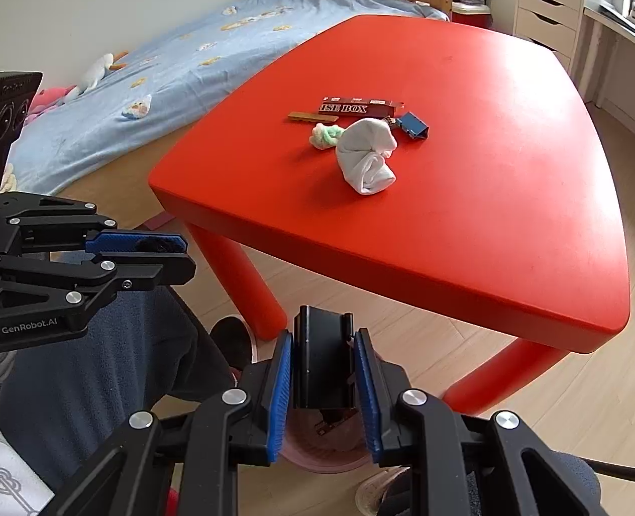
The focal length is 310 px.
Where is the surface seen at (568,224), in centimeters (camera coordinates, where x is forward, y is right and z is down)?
(20.0, 21.5, -3.0)

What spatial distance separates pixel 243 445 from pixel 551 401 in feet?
2.414

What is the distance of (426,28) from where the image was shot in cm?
50.7

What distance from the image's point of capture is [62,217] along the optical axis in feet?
0.431

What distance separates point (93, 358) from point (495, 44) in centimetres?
79.6

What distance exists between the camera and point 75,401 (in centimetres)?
16.1

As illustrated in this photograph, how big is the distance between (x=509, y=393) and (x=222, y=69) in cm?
86.0

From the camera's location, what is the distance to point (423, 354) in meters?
0.610

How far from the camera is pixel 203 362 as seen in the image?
0.349 m

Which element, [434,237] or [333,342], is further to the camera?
[434,237]

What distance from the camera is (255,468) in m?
0.524

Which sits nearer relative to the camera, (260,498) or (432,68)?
(432,68)

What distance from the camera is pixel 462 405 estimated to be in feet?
1.504

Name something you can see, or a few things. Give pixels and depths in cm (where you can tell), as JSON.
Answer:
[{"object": "pink waste bin", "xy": [321, 455]}, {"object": "blue binder clip", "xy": [412, 126], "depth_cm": 27.4}]

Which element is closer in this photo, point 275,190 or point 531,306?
point 531,306

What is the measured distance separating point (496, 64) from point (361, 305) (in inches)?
22.57

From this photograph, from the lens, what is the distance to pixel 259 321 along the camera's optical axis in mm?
623

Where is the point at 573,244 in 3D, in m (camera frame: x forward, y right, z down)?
(0.189, 0.209, -0.012)
